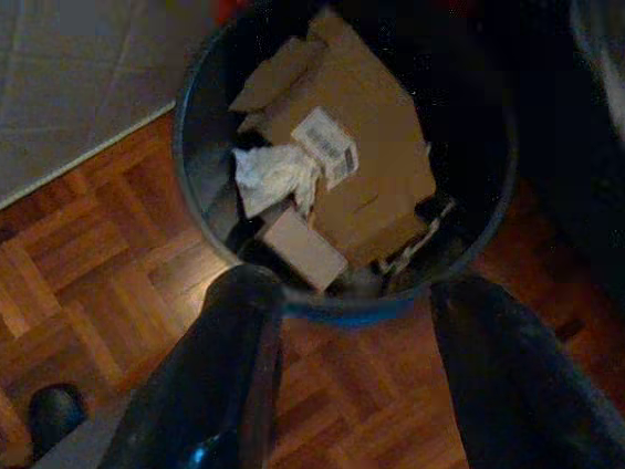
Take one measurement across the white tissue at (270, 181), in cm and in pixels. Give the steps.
Physical size ≈ 9.1 cm
Edge pixels: (237, 183), (316, 180)
Apparent size = √((316 − 237)² + (183 − 180)²) = 79 px
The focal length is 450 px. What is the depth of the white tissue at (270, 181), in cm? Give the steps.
Distance = focal length × physical size ÷ apparent size = 450 × 9.1 ÷ 79 = 51.8 cm
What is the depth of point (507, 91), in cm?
40.8
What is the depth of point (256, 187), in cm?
51.2
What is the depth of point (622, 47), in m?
0.410
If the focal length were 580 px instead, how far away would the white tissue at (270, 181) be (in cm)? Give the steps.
Distance = focal length × physical size ÷ apparent size = 580 × 9.1 ÷ 79 = 66.8 cm
